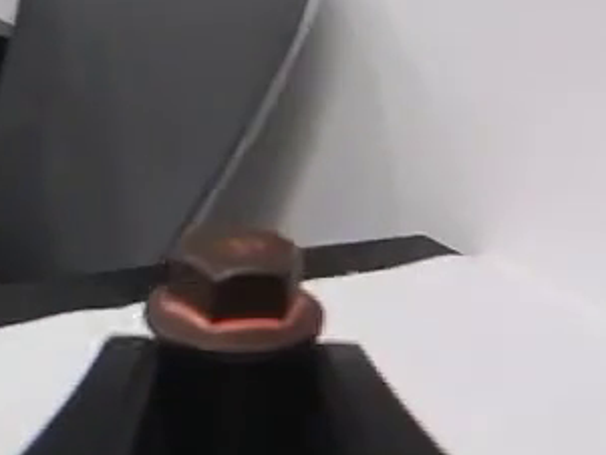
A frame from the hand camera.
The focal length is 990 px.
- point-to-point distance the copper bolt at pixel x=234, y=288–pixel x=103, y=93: 99.9 centimetres.
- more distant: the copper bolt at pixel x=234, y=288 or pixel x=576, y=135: Pixel x=576, y=135.
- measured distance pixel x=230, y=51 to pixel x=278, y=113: 13.0 centimetres.
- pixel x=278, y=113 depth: 106.3 centimetres.
